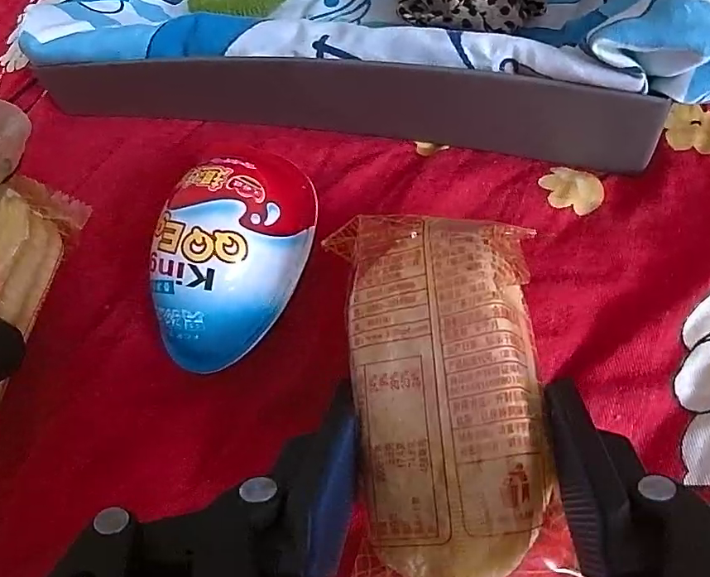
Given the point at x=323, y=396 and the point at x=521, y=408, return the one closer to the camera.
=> the point at x=521, y=408
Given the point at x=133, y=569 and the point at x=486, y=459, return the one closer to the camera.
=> the point at x=133, y=569
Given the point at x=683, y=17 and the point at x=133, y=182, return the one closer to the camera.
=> the point at x=683, y=17
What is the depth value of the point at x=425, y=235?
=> roughly 11.5 cm
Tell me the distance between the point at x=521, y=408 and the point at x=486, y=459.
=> roughly 1.2 cm
